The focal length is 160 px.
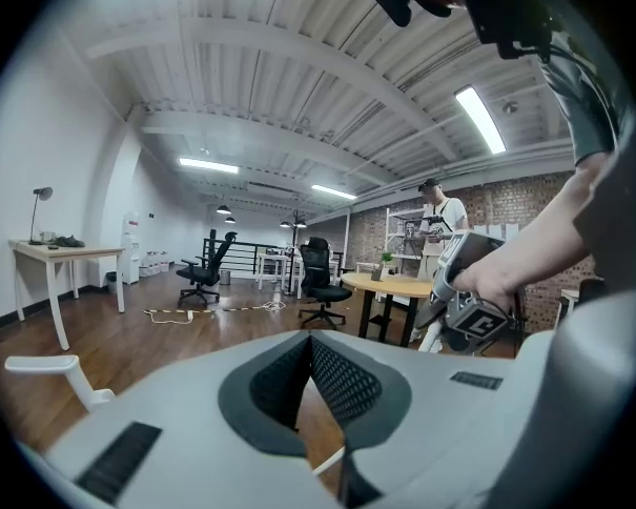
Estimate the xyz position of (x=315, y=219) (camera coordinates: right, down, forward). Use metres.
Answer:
(-0.104, -1.823, 8.038)

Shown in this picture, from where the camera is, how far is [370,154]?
336.3 centimetres

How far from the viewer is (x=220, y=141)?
295.5 centimetres

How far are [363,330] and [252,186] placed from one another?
5.55 meters

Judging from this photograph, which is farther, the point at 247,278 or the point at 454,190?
the point at 247,278

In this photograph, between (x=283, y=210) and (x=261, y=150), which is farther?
(x=283, y=210)

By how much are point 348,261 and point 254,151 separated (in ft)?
16.50

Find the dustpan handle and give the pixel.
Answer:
[44,367]

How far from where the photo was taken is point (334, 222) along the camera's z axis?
291.28 inches

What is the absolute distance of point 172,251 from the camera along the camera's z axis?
4.80m

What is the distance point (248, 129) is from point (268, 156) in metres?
1.39

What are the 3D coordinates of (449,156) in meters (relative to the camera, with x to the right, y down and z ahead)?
(2.623, -1.914, 2.295)

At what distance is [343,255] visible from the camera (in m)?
6.62

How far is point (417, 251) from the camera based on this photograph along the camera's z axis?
3711mm

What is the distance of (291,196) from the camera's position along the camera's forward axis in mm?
5984

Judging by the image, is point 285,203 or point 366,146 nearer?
point 366,146

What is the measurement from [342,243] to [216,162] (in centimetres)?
542.4

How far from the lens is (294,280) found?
4454 millimetres
